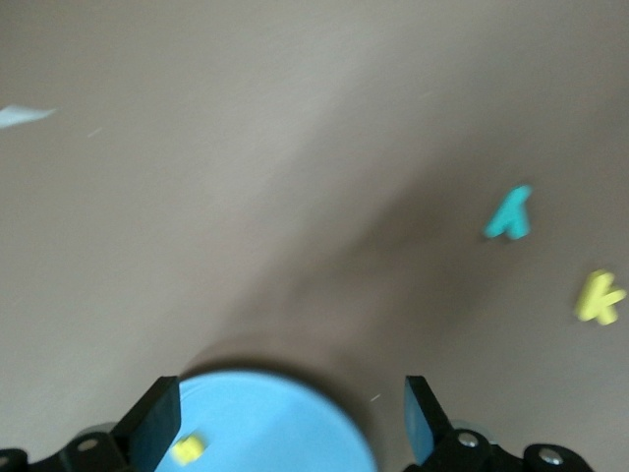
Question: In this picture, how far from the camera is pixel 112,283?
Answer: Close to 28.0 centimetres.

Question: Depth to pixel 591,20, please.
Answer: About 21.3 centimetres.

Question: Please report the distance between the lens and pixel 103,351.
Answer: Roughly 29.6 centimetres from the viewpoint.

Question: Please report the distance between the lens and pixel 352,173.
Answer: I'd estimate 24.5 centimetres.

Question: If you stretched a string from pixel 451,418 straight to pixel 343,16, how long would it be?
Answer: About 28.7 centimetres, straight-line.

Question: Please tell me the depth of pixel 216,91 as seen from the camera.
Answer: Estimated at 23.9 centimetres.

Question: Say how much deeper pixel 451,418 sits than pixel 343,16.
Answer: 6.3 centimetres more distance.

